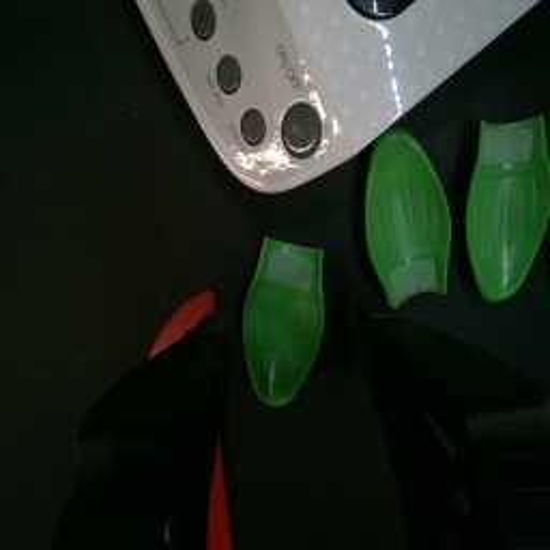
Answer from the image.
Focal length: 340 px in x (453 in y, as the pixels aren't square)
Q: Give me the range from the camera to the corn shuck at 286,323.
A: 13.5 cm
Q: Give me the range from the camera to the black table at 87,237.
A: 14.0 cm
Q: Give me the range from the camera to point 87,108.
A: 13.3 cm
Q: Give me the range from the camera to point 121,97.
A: 13.2 cm
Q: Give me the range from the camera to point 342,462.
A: 15.5 cm
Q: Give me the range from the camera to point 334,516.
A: 15.9 cm
